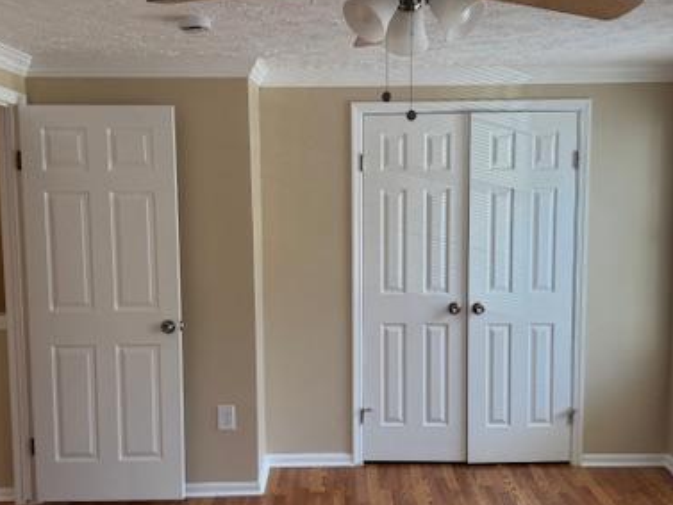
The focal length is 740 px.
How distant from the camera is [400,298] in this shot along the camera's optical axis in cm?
413

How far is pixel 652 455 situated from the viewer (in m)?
4.10

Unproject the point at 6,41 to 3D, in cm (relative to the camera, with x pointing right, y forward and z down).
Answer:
(-142, 328, -90)

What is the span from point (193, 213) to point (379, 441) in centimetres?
167

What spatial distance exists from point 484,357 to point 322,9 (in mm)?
2212

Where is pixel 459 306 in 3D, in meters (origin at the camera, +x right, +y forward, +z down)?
(0.69, 4.10, 0.30)

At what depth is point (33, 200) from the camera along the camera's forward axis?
359cm

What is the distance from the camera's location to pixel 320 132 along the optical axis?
408 centimetres

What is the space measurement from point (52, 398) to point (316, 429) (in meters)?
1.43

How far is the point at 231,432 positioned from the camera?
12.4 ft

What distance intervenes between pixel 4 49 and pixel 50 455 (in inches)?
76.5

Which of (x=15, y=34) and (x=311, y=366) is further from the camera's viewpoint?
(x=311, y=366)

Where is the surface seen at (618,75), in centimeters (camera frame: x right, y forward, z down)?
(151, 396, -94)

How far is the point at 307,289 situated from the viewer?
4131 millimetres

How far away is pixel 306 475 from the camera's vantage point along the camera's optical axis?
13.3 ft

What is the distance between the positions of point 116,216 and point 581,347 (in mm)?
2574

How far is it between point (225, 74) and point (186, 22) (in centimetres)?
79

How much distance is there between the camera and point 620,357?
13.4 ft

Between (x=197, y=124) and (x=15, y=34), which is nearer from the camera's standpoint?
(x=15, y=34)

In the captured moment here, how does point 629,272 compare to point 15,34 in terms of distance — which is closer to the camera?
point 15,34

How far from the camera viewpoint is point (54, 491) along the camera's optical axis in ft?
12.1
